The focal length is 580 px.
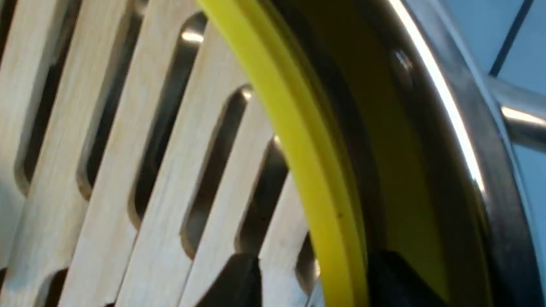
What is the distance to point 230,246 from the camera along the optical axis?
0.13 meters

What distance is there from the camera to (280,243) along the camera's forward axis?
12.9 centimetres

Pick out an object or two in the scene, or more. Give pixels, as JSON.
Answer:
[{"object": "steamer", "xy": [312, 113]}, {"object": "pot", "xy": [447, 95]}]

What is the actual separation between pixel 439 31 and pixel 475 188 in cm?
2.5

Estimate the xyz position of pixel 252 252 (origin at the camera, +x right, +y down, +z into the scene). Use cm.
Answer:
(-0.5, 2.3, 13.3)

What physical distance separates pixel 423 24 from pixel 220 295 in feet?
0.18

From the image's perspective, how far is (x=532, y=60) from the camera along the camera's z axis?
6.01 inches

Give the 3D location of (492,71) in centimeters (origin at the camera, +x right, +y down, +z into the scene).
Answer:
(5.9, -2.2, 15.5)

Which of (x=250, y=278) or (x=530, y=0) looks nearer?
(x=250, y=278)

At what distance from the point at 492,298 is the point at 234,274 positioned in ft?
0.14

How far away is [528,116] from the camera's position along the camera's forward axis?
0.09 meters

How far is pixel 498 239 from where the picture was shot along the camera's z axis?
0.09 m

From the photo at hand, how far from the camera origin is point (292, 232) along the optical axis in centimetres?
12.8

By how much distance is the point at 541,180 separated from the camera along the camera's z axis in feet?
0.51

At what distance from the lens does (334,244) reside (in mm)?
90
